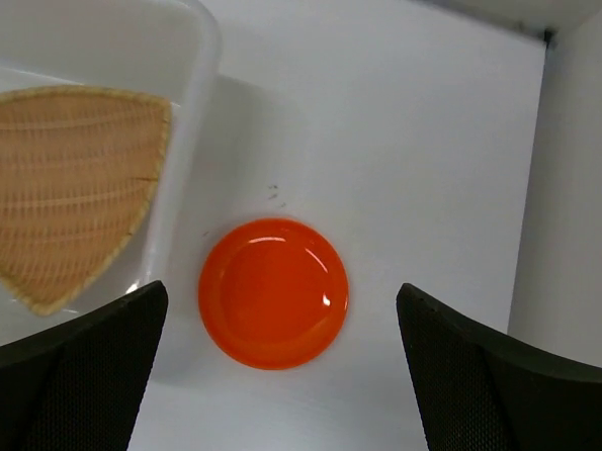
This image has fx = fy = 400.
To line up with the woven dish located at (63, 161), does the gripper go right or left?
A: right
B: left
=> B
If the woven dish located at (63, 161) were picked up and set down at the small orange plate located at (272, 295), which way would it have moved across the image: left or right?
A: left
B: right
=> B
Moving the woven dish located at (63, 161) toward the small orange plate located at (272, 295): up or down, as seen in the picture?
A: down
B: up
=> A
